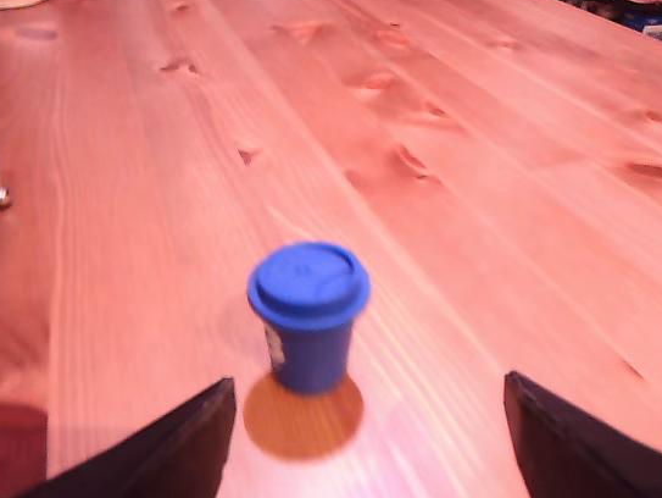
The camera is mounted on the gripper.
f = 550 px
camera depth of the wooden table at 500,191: 0.284 m
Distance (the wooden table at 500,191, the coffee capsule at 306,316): 0.170 m
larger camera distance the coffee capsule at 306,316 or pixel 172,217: pixel 172,217
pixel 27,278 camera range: 0.221 m
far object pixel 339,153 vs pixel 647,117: pixel 647,117
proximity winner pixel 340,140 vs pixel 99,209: pixel 99,209
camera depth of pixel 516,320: 0.207 m
